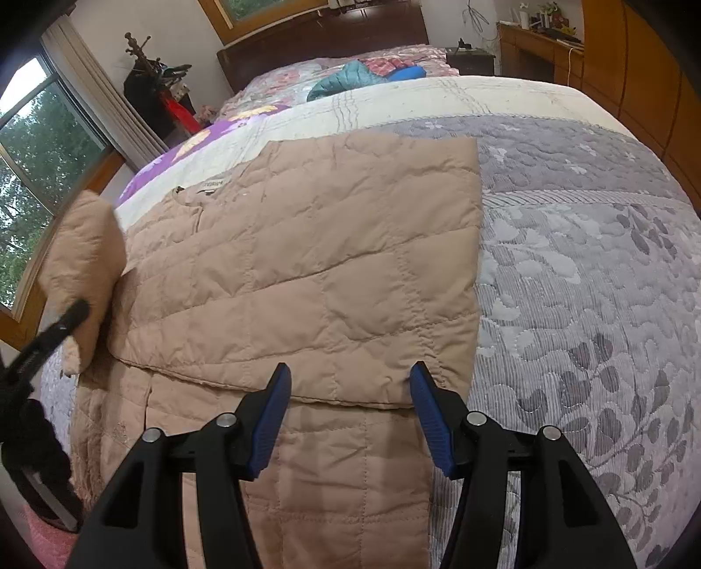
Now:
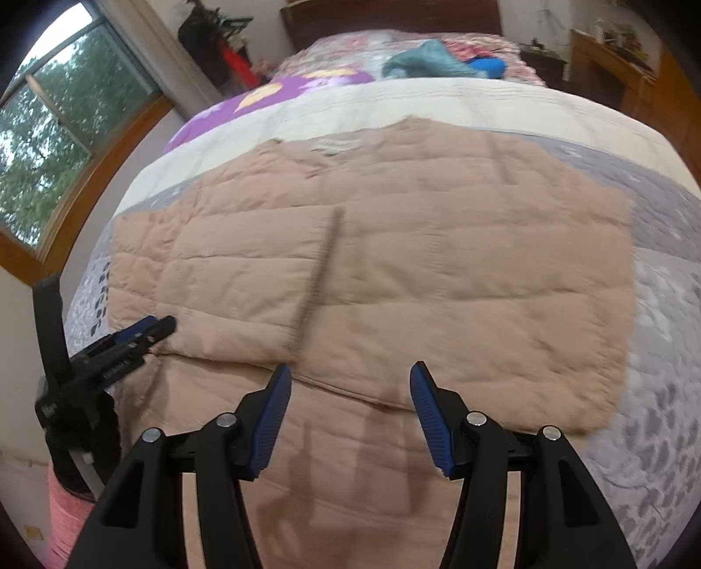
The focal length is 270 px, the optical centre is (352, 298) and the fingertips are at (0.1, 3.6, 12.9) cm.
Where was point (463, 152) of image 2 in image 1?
[302, 160]
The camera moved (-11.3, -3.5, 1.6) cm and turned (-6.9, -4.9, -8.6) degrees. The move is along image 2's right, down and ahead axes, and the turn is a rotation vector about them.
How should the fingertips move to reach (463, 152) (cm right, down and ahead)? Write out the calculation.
Same point in image 1: (302, 160)
Lens distortion: too large to triangulate
Depth by eye ≈ 22.9 cm
Right of the camera ≈ 11.3 cm
Down from the camera ≈ -14.9 cm
Offset = (right, down, depth) - fingertips = (11.3, -14.9, 22.9) - (0.1, 3.6, 12.9) = (11.2, -18.5, 10.0) cm
Would the fingertips close on that exact spot? no
